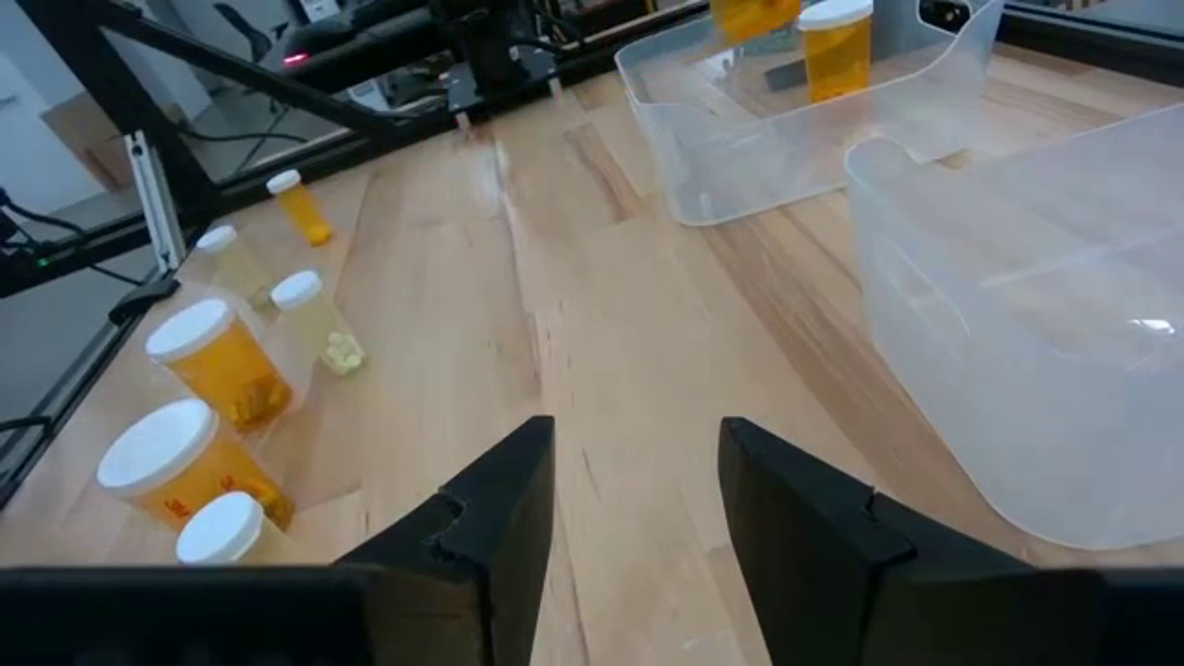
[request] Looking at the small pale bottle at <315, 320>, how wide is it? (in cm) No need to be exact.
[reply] Approx. 3 cm
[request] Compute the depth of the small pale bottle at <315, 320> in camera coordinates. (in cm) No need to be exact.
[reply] Approx. 33 cm
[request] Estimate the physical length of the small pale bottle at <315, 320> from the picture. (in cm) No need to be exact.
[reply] Approx. 6 cm
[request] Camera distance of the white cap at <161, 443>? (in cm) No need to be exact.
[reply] Approx. 24 cm
